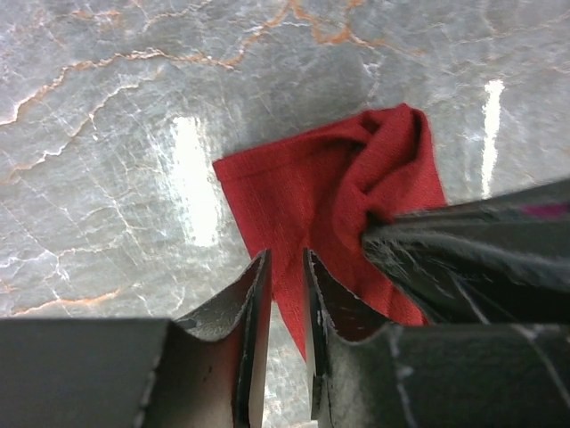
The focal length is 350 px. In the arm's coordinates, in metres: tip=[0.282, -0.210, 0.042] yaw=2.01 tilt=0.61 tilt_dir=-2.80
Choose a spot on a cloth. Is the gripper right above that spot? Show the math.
Cloth: at (304, 191)
Where the gripper would land: (283, 239)
Error right in the image ~ 0.010 m
Error up in the image ~ 0.025 m
Image right, in the arm's axes = (cos(yaw), sin(yaw)) = (cos(2.01), sin(2.01)) = (-0.425, 0.905)
Image up, in the arm's axes = (-sin(yaw), cos(yaw)) = (-0.905, -0.425)
Move = error right * image right + error up * image up = 0.010 * (-0.425, 0.905) + 0.025 * (-0.905, -0.425) = (-0.027, -0.002) m
Target = tip + move = (0.282, -0.210) + (-0.027, -0.002) = (0.255, -0.212) m
Distance to move = sqrt((-0.027)**2 + (-0.002)**2) = 0.027 m
Lined up (within 0.02 m)? 0.027 >= 0.02, so no
